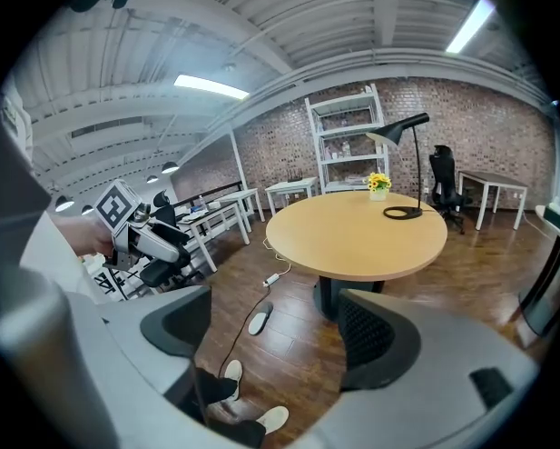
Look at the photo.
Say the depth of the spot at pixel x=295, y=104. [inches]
105.3 in from the camera.
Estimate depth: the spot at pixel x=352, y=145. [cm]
The spot at pixel x=352, y=145 sits about 250.5 cm away.
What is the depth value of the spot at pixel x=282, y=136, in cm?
Roughly 320.1 cm.
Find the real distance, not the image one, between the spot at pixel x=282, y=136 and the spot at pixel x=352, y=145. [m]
roughly 1.748 m
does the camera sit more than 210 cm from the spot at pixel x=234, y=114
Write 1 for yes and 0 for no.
1
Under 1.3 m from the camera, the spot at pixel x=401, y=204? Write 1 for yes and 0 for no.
1
